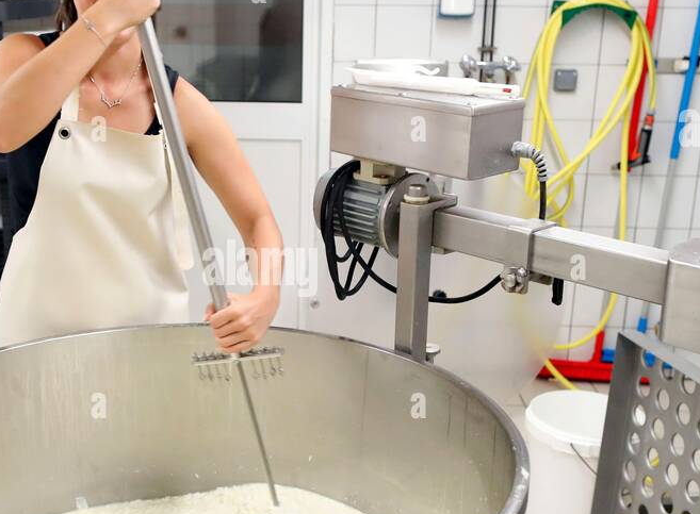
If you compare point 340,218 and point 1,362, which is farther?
point 340,218

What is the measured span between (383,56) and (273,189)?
23.6 inches

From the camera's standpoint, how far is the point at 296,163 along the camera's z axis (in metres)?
3.37

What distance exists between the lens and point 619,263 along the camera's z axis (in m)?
1.29

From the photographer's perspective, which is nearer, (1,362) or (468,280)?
(1,362)

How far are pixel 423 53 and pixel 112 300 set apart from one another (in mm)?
2017

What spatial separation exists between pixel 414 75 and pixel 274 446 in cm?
62

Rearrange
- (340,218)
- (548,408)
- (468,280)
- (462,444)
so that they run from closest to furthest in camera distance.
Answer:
(462,444)
(340,218)
(468,280)
(548,408)

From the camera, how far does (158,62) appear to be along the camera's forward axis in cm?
119

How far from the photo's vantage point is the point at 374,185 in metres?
1.50

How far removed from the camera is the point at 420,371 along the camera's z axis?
51.2 inches

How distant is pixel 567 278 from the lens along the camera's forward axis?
4.31ft

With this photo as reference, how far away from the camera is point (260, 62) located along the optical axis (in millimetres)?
3352

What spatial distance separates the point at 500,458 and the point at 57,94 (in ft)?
2.59

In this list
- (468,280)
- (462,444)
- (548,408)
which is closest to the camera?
(462,444)

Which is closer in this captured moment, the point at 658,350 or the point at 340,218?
the point at 340,218

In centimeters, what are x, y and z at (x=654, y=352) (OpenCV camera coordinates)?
(66, 21, 208)

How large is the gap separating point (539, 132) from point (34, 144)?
2.10 meters

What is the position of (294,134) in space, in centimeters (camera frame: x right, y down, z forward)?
(-20, -43, 335)

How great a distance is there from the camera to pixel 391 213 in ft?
4.85

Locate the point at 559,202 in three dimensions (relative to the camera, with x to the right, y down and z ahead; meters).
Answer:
(0.73, -0.19, 3.39)

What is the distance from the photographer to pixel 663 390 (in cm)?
208

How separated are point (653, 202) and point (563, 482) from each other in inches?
47.6
